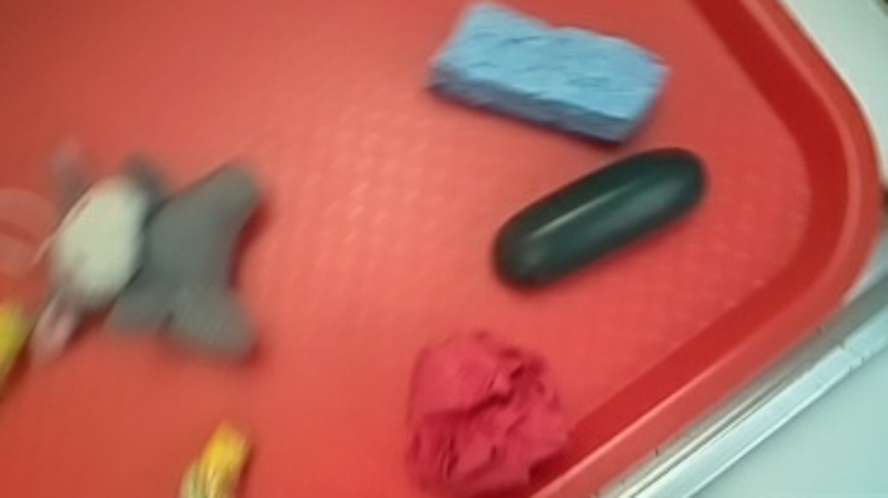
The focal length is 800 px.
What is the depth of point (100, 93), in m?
0.272
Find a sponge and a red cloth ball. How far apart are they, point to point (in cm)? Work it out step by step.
Sponge: at (572, 80), depth ≈ 26.0 cm
Red cloth ball: at (487, 419), depth ≈ 23.0 cm
Gap across the image ≈ 11.1 cm
Depth gap = 26.0 - 23.0 = 3.0 cm
Straight-line distance = √(gap across the image² + depth gap²) = √(11.1² + 3.0²) = 11.5 cm
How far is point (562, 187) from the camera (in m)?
0.271
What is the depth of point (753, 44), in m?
0.268
